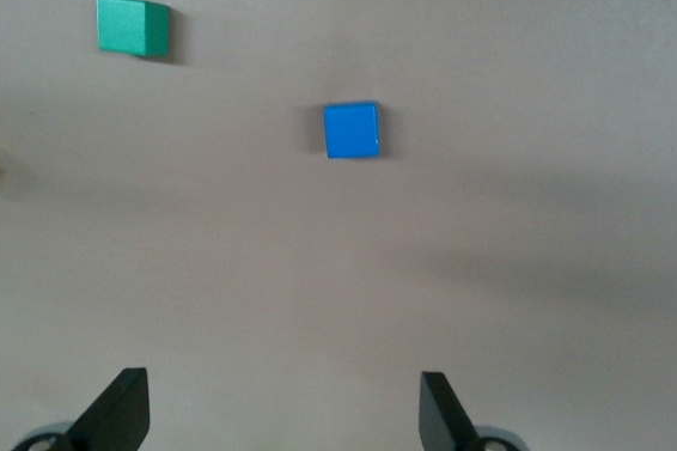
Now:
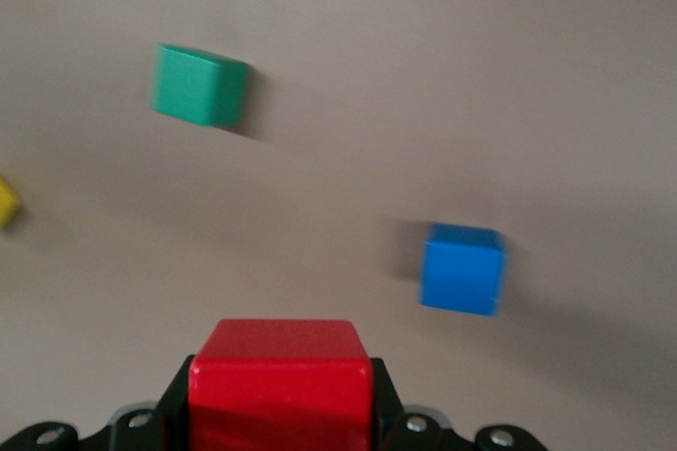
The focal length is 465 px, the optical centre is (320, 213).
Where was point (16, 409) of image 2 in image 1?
[16, 351]
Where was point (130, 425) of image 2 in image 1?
on the gripper
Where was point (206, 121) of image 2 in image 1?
[144, 51]
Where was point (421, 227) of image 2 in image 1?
[321, 109]
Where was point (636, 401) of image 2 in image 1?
[490, 204]
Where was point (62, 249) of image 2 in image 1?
[35, 194]
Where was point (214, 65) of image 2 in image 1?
[143, 5]
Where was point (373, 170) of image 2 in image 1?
[278, 72]
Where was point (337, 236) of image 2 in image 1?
[261, 129]
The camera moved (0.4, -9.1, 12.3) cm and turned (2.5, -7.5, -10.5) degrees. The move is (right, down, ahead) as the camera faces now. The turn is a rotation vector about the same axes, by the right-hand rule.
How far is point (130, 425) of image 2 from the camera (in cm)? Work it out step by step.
Match in image 1: it moves with the camera, so can't triangulate
Depth by eye ~ 11.3 cm
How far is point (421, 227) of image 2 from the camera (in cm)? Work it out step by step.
Match in image 1: (321, 109)
Lens distortion: small
Without the rotation = (321, 109) rotated by (-2.5, 7.5, 10.5) degrees = (399, 136)
Disparity in y = 136 - 227 = -91 px
Pixels from centre = 136 - 213 = -77 px
Depth = (focal length * move down - pixels from centre * move ahead) / disparity = (465 * (-9.1) - (-77) * 12.3) / (-91) = (-4231.5 - (-947.1)) / (-91) = -3284.4 / (-91) = 36.1 cm
